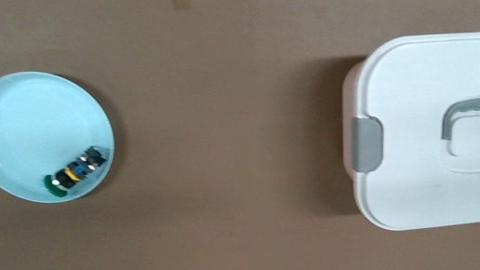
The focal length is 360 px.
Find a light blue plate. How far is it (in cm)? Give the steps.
Pixel: (38, 120)
Endpoints: (46, 74), (46, 202)
Span in pixels = 202 - 74 = 128 px
Actual span ~ 18.2 cm
Depth = focal length * actual span / span in pixels = 360 * 18.2 / 128 = 51.2 cm
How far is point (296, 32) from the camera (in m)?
0.52
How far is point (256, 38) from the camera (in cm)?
51.8
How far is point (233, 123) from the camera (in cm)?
54.3
